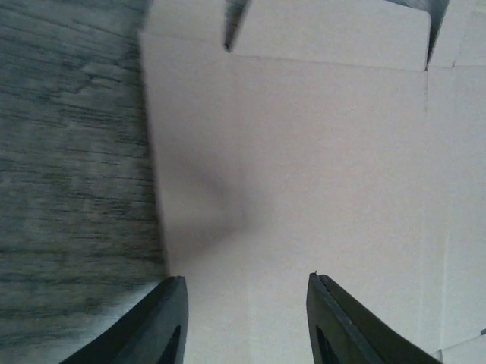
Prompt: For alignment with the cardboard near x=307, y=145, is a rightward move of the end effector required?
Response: Yes.

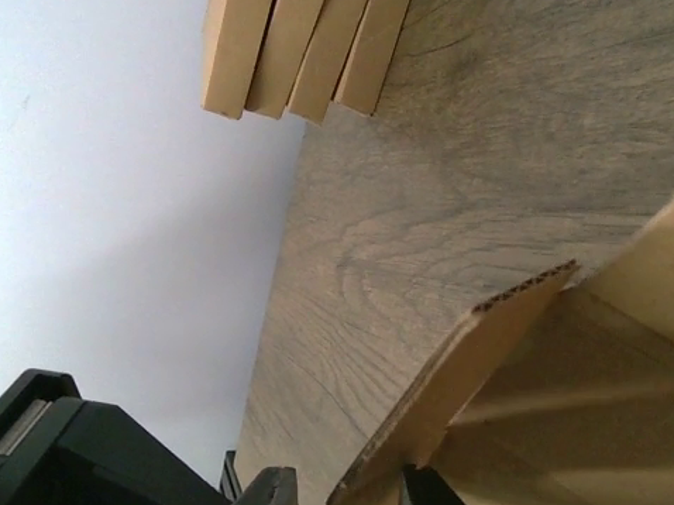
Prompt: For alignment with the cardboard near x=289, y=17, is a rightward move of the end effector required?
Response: No.

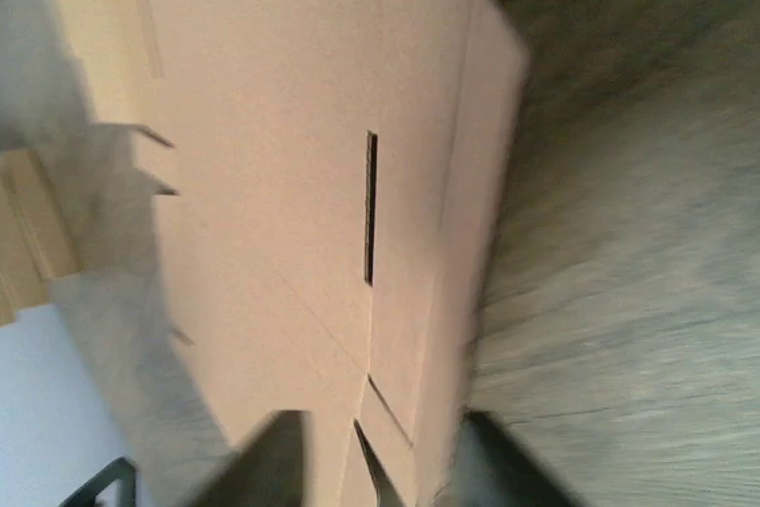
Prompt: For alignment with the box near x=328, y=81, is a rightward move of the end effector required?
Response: No.

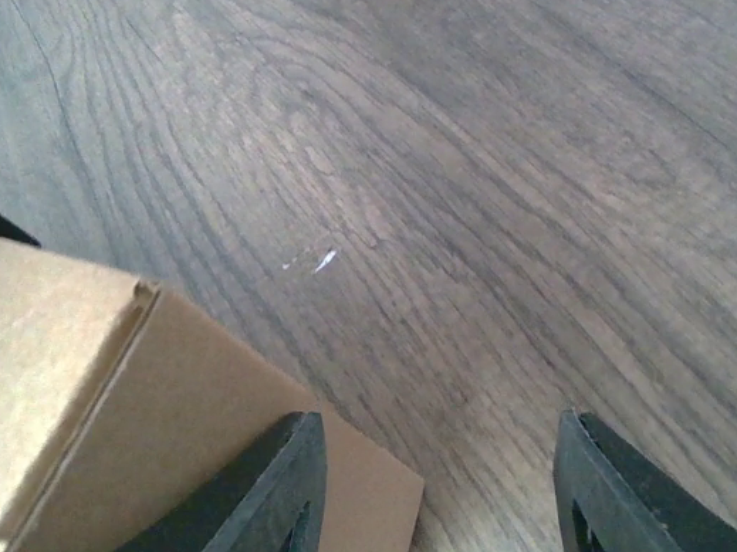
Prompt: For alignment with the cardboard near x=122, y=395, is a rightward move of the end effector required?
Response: No.

